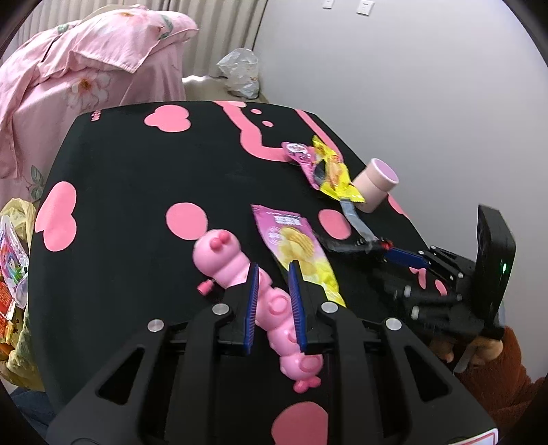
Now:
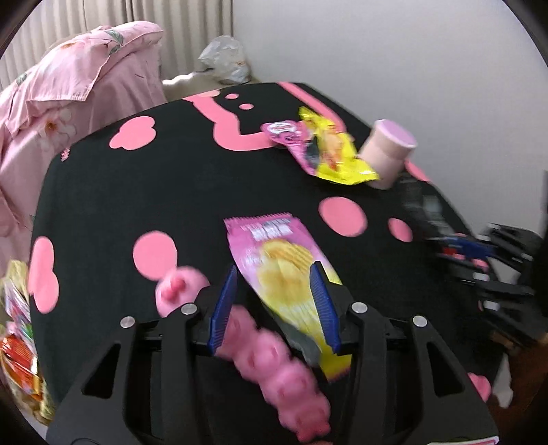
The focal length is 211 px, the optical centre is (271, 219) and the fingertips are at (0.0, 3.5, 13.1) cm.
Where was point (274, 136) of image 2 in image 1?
[291, 154]
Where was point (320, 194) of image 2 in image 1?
[321, 206]
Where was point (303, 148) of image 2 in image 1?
[311, 168]
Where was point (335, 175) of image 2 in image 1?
[334, 193]
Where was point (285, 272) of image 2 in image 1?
[295, 251]
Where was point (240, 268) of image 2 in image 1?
[265, 240]
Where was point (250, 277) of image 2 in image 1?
[273, 246]
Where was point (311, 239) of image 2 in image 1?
[313, 234]
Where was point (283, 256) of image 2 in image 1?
[295, 239]
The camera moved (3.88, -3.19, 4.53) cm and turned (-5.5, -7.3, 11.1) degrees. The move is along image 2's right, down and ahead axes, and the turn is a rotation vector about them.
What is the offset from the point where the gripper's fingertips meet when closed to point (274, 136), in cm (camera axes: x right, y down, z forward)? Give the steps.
Match in image 1: (291, 154)
Lens distortion: small
Corrected for the turn = (291, 154) rotated by (5.5, 7.3, -11.1) degrees = (304, 124)
Parallax in x = 304 - 274 = 30 px
Pixels from centre = 304 - 271 = 33 px
Depth = (focal length * move right - pixels from centre * move ahead) / parallax = (211 * 3.88 - 33 * 4.53) / 30 = (818.68 - 149.49) / 30 = 669.19 / 30 = 22.3 cm
Right of the camera ≈ 0.4 cm
Down from the camera ≈ -9.2 cm
Offset = (right, down, depth) - fingertips = (0.4, -9.2, 22.3) - (0.0, 3.5, 13.1) = (0.4, -12.7, 9.2) cm
Would closing now pinch that exact spot? no
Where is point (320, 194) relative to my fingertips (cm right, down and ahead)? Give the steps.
Match in image 1: (321, 206)
Lens distortion: small
Corrected for the turn = (321, 206) rotated by (5.5, 7.3, -11.1) degrees = (345, 172)
Parallax in x = 345 - 320 = 25 px
Pixels from centre = 345 - 271 = 74 px
Depth = (focal length * move right - pixels from centre * move ahead) / parallax = (211 * 3.88 - 74 * 4.53) / 25 = (818.68 - 335.22) / 25 = 483.46 / 25 = 19.3 cm
Right of the camera = (x - centre x) * depth / focal length = (320 - 271) * 19.3 / 211 = 4.5 cm
Down from the camera = (y - centre y) * depth / focal length = (194 - 219) * 19.3 / 211 = -2.3 cm
Offset = (right, down, depth) - fingertips = (4.5, -2.3, 19.3) - (0.0, 3.5, 13.1) = (4.5, -5.8, 6.2) cm
Would closing now pinch that exact spot? no
